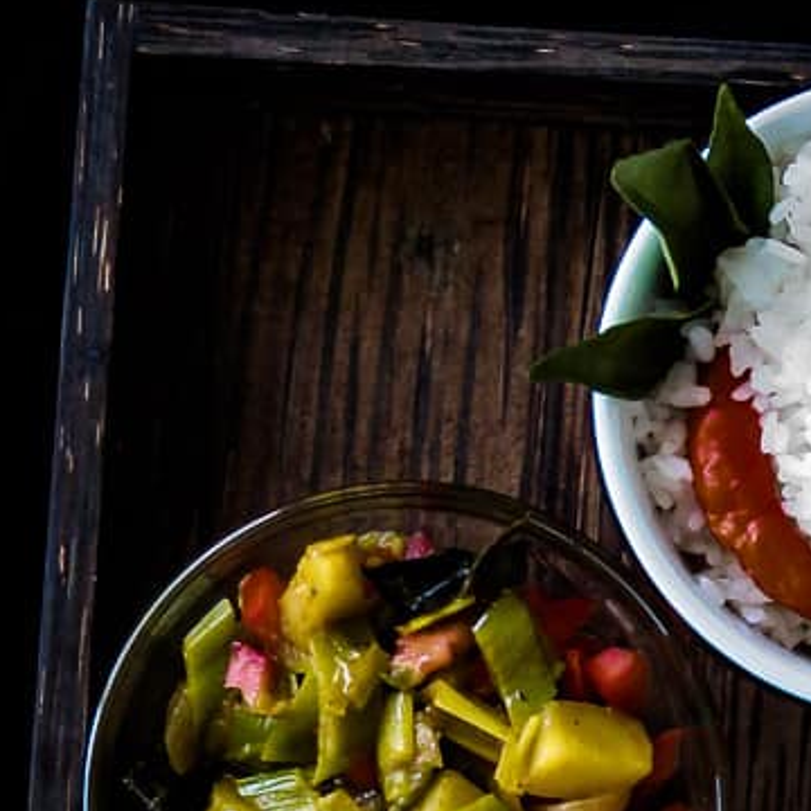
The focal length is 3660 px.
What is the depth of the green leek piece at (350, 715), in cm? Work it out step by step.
Opposite edges: (350, 630), (350, 776)
Actual size ≈ 3.0 cm
Size in pixels = 776 - 630 = 146 px
Depth = focal length · actual size / size in pixels = 3660 · 3.0 / 146 = 75.2 cm
